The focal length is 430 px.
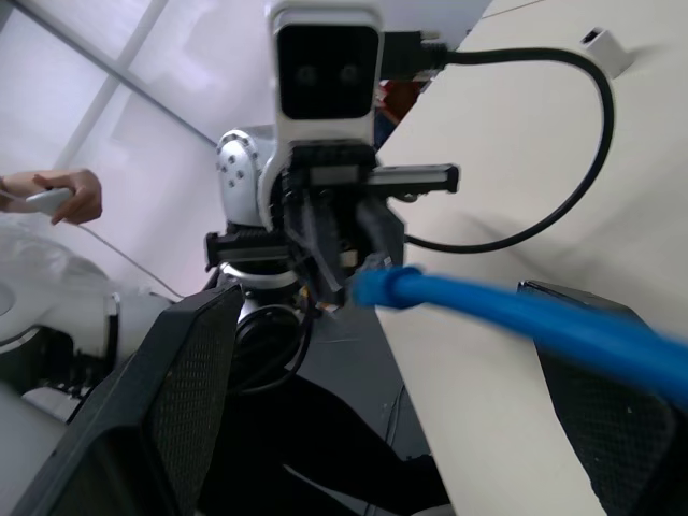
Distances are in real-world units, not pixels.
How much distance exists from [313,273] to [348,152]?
61 mm

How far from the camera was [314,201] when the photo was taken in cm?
17.5

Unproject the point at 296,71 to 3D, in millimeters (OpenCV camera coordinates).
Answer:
(-17, -74, 167)

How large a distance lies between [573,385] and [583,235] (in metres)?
0.226

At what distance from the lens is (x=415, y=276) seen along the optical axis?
8.6 centimetres

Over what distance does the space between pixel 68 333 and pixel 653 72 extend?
45.0cm

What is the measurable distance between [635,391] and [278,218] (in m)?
0.166

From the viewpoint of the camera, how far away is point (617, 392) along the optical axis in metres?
0.066

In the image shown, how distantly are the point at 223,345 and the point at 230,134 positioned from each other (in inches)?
8.54

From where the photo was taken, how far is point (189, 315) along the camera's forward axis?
0.076 meters

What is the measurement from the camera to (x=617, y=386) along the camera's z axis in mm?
65

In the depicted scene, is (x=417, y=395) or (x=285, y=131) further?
(x=417, y=395)

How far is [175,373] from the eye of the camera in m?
0.065

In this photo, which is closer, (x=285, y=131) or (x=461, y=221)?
(x=285, y=131)

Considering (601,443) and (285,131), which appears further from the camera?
(285,131)

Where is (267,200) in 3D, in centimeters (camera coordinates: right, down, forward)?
(-3.5, -2.8, 20.6)

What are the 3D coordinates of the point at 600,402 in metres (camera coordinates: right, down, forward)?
(0.044, 0.024, 0.070)

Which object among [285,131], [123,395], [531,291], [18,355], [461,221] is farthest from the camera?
[461,221]

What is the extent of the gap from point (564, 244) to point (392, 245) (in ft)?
0.585

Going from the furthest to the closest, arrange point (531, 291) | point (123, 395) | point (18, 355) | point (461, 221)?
1. point (461, 221)
2. point (18, 355)
3. point (531, 291)
4. point (123, 395)

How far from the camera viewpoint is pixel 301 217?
172 millimetres

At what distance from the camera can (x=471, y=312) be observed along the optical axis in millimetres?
78

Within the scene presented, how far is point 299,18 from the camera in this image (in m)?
0.154
